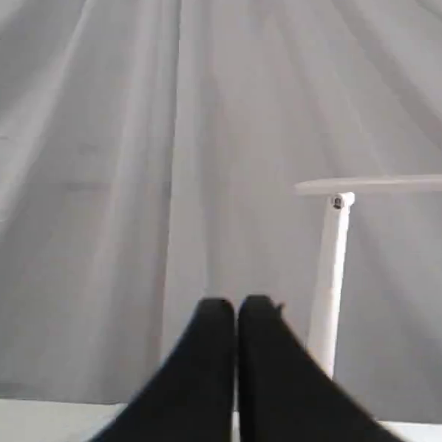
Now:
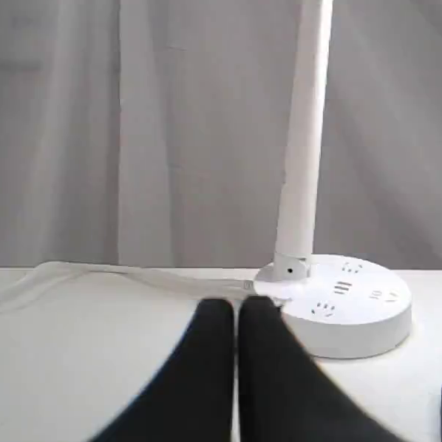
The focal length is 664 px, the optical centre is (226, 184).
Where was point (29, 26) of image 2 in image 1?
[93, 152]
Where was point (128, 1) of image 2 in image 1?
[181, 134]
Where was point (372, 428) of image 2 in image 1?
on the gripper
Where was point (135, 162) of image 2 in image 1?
[179, 274]
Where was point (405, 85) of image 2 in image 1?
[427, 211]
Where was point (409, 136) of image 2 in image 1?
[431, 258]
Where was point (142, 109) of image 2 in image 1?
[187, 227]
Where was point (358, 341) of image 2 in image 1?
out of view
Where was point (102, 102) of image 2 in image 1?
[153, 220]
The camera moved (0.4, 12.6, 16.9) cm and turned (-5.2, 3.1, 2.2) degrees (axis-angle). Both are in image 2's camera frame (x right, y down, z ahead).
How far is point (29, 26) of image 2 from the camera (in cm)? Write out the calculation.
Same point in image 1: (93, 152)
Lens distortion: small
Corrected for the turn = (93, 152) rotated by (5.2, -3.1, -2.2) degrees = (52, 96)
Parallax in y = 96 − 26 = 70 px
Pixels from centre = 96 − 184 = -88 px
Depth = (focal length × move down − pixels from centre × move ahead) ÷ parallax = (664 × 12.6 − (-88) × 16.9) ÷ 70 = (8366.4 − (-1487.2)) ÷ 70 = 9853.6 ÷ 70 = 140.8 cm
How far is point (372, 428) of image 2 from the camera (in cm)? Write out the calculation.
Same point in image 1: it moves with the camera, so can't triangulate
Estimated depth ≈ 7.4 cm
